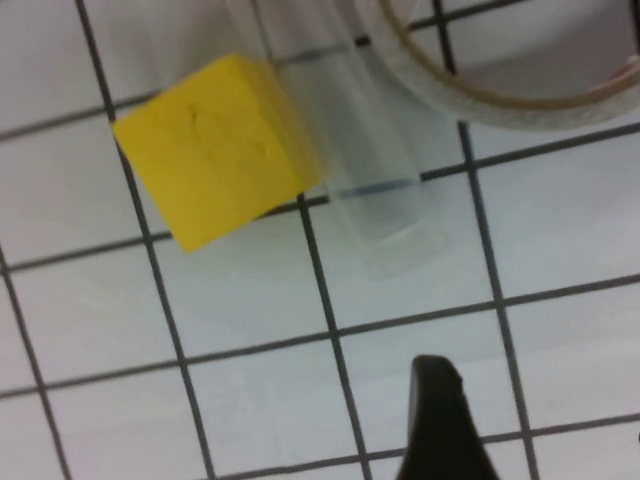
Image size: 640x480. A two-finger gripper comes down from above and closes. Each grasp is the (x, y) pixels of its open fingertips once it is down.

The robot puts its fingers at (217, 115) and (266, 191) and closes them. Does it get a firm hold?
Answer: No

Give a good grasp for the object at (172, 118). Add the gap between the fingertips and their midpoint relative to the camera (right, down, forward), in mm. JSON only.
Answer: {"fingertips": [[148, 206], [338, 97]], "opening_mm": 62, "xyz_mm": [-22, -26, 168]}

